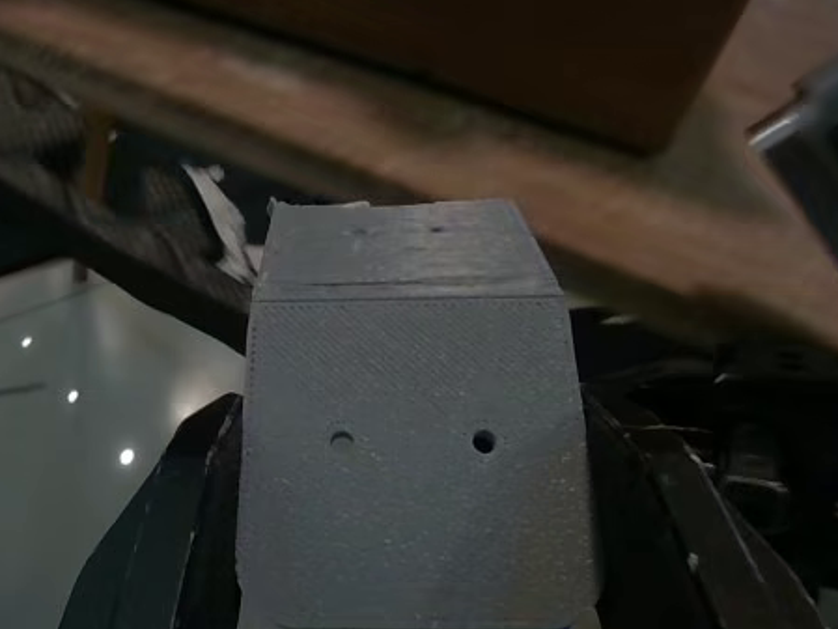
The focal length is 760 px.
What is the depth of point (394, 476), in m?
0.097
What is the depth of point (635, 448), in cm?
8.5
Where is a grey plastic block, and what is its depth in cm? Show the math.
Location: (419, 480)
Edges: (246, 421), (582, 414)
Size in pixels = √((582 - 246)² + (421 - 414)²) = 336 px
Physical size ≈ 4.3 cm
Depth = focal length × physical size / size in pixels = 760 × 4.3 / 336 = 9.7 cm
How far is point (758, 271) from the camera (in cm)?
26.5
